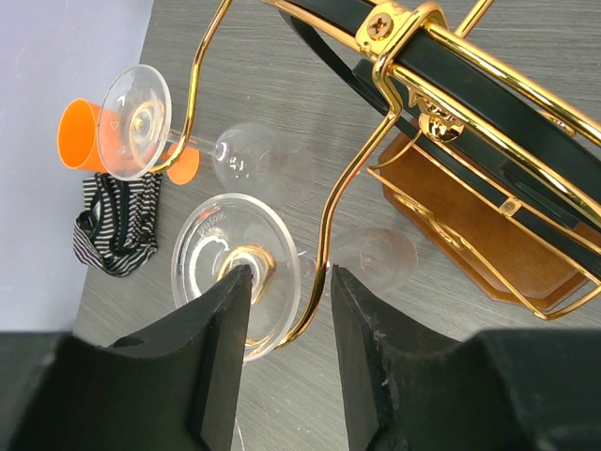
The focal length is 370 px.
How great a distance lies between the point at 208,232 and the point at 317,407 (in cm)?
35.2

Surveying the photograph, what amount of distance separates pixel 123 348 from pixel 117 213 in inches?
24.82

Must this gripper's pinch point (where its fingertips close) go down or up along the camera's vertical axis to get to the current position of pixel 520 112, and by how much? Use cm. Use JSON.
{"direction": "up", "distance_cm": 4.9}

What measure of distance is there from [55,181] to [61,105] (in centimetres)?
13.4

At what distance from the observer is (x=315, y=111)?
457 mm

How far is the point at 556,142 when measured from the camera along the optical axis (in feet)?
0.323

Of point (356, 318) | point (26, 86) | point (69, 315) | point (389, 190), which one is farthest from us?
point (69, 315)

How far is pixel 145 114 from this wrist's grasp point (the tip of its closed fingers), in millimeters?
141

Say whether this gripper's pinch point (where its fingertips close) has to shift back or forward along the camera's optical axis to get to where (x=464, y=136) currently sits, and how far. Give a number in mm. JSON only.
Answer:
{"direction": "forward", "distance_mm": 25}

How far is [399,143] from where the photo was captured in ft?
1.287

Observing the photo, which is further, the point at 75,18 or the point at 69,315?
the point at 69,315

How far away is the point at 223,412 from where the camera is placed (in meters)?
0.095

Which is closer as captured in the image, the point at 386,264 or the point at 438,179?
the point at 438,179

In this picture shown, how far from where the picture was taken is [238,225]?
16.6cm

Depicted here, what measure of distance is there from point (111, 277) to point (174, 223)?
0.629 feet

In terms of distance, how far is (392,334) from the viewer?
80mm

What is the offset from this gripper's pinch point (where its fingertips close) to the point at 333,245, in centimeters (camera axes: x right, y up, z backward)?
(4.7, -0.1, -28.7)

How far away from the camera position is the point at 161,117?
210 millimetres

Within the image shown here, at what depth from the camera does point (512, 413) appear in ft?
0.104

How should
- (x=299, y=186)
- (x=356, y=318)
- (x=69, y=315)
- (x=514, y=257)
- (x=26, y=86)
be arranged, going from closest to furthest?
1. (x=356, y=318)
2. (x=514, y=257)
3. (x=299, y=186)
4. (x=26, y=86)
5. (x=69, y=315)

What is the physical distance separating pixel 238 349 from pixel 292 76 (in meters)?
0.431

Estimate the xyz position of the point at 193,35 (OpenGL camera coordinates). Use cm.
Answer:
(-15.9, 30.5, -57.4)

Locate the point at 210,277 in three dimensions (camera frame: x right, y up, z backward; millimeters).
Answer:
(-38, -21, -166)

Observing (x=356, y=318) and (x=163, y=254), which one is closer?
(x=356, y=318)

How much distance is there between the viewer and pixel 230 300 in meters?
0.107

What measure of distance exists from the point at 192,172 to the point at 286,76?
20.2 centimetres

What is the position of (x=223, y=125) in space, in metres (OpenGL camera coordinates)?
(-0.104, 0.151, -0.534)
